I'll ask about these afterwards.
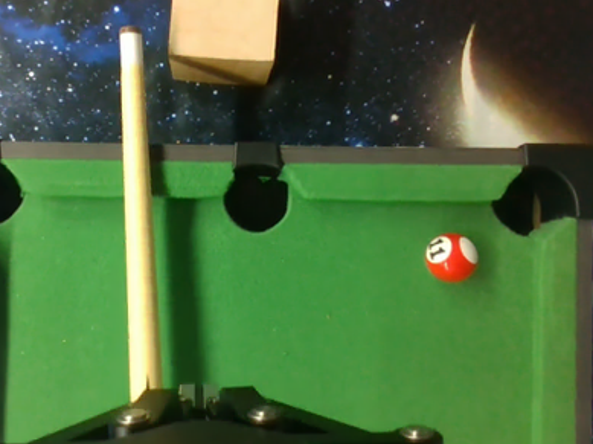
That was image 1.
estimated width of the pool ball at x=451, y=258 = 25 millimeters
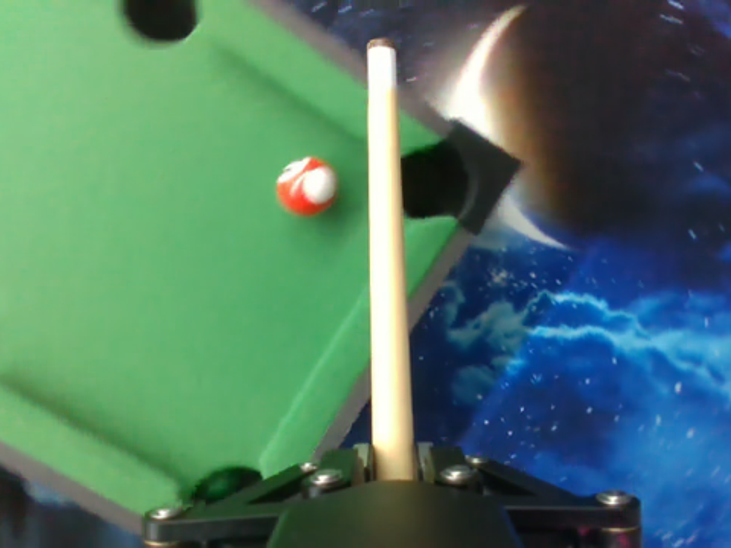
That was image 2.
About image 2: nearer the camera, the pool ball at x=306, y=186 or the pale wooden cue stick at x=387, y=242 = the pale wooden cue stick
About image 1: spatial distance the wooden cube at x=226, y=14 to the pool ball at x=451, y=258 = 174 millimeters
